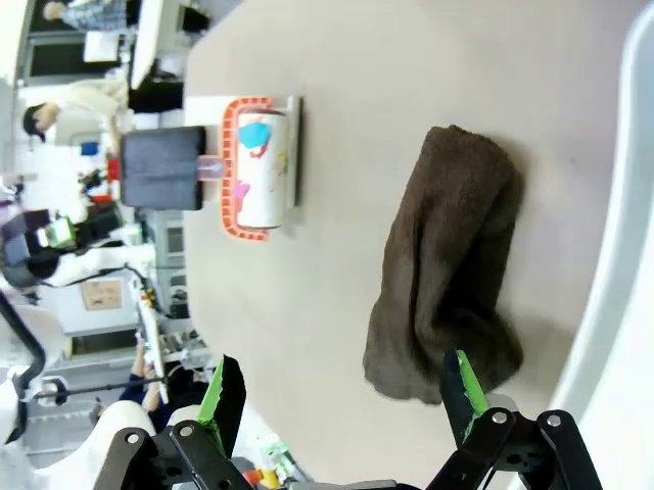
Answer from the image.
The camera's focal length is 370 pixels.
[request] Point to the cloth. Answer "missing" if you can't see it.
[reply] [449, 264]
[request] Find a roller. Give the pixel, then the depth in inches. Answer "missing" if you can't see it.
[reply] [260, 167], 13 in
[request] Tell me the distance from the viewpoint to point [530, 434]. A rough figure will do.
[reply] about 3 in
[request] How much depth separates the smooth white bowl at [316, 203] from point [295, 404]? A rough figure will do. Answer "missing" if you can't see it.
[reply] missing
